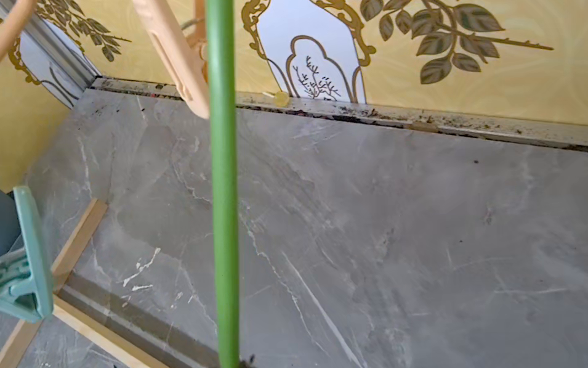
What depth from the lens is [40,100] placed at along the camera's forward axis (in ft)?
2.447

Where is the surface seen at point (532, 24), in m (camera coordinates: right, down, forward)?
(0.199, -0.129, 0.389)

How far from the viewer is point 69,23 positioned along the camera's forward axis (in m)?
0.659

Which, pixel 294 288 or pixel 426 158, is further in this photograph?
pixel 426 158

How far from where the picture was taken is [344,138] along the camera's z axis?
51.1 cm

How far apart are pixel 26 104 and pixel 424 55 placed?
0.701 meters

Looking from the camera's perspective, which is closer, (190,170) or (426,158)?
(426,158)

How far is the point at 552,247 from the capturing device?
391 millimetres

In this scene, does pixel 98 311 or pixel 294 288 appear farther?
pixel 98 311

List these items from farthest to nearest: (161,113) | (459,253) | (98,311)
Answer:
(161,113) > (98,311) > (459,253)

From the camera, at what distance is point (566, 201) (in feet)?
1.334

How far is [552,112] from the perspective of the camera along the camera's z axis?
1.489ft

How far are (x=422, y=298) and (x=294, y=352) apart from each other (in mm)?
123

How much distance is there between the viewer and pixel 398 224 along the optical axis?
43.8cm

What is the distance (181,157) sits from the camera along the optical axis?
0.578m

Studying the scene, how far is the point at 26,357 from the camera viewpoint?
48.5 centimetres

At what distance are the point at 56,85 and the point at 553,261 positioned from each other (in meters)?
0.816

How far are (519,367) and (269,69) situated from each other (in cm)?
39.8

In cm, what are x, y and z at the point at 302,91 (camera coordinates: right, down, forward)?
(0.9, -12.0, 58.1)

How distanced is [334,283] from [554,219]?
0.193m

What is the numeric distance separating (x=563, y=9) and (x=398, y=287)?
25.2 centimetres

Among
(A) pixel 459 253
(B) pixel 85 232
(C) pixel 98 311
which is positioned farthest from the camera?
(B) pixel 85 232

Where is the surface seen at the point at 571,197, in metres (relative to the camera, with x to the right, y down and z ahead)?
(0.233, 0.009, 0.407)
